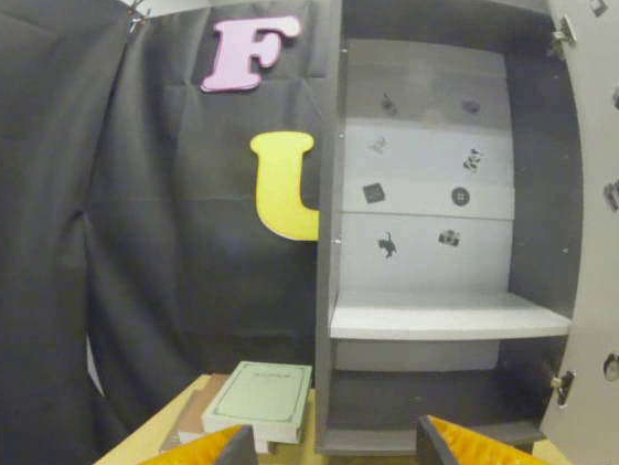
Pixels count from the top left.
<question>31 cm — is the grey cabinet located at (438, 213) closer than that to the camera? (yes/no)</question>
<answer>no</answer>
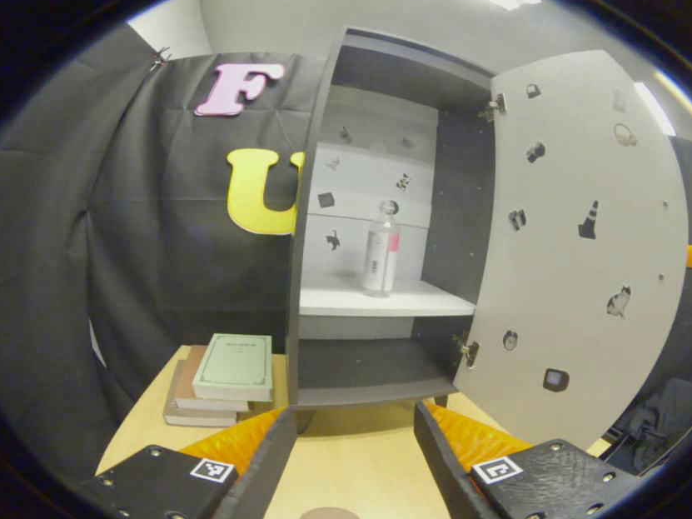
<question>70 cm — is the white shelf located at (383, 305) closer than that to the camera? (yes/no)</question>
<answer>yes</answer>
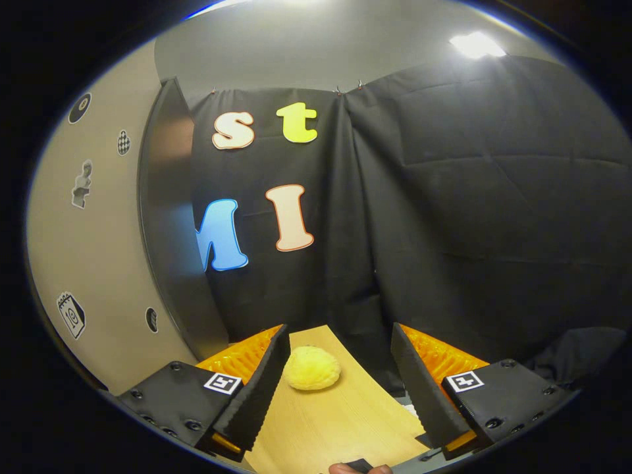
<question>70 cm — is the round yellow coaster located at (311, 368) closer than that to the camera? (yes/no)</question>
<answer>yes</answer>
